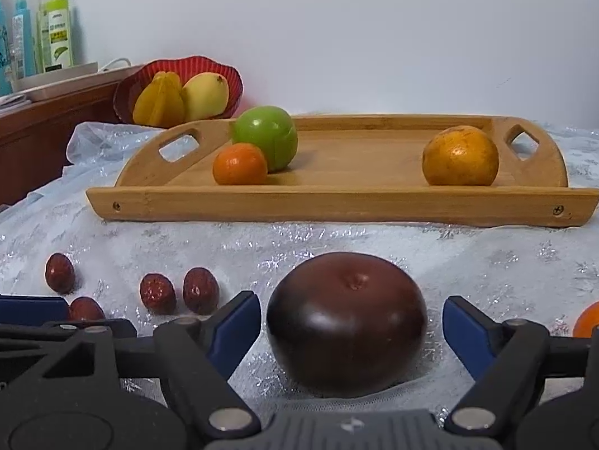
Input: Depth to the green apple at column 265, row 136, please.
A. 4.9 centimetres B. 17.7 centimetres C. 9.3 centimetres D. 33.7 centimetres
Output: D
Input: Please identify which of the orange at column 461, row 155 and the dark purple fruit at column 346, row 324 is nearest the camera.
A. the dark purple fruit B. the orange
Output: A
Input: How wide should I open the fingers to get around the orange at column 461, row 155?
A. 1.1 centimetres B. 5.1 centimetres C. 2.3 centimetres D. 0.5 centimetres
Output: B
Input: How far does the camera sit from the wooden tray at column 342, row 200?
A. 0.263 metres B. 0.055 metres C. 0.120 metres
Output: A
